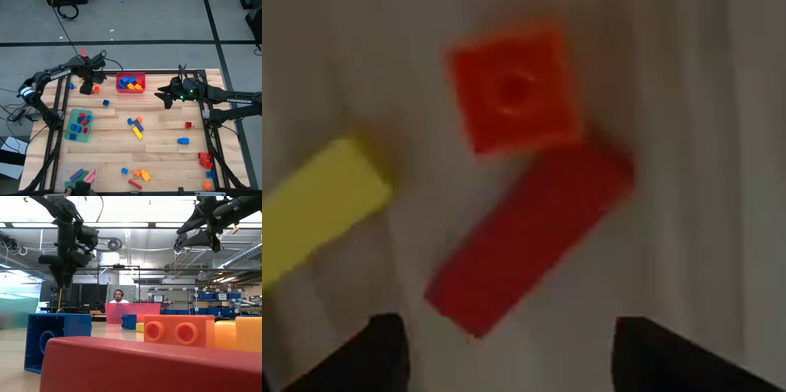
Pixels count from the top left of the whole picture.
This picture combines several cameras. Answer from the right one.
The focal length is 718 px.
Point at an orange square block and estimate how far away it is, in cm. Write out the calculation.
Location: (515, 85)
Edges: (499, 33), (531, 150)
Apparent size = √((531 - 499)² + (150 - 33)²) = 121 px
Actual size ≈ 3.2 cm
Depth = focal length · actual size / apparent size = 718 · 3.2 / 121 = 19.0 cm
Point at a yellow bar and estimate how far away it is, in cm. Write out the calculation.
Location: (298, 218)
Edges: (278, 187), (322, 245)
Apparent size = √((322 - 278)² + (245 - 187)²) = 73 px
Actual size ≈ 2.3 cm
Depth = focal length · actual size / apparent size = 718 · 2.3 / 73 = 22.6 cm
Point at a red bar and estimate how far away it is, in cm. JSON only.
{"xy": [528, 236], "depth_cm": 21.5}
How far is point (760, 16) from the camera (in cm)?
18.9
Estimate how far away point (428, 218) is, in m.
0.237
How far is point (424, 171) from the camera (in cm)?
22.9
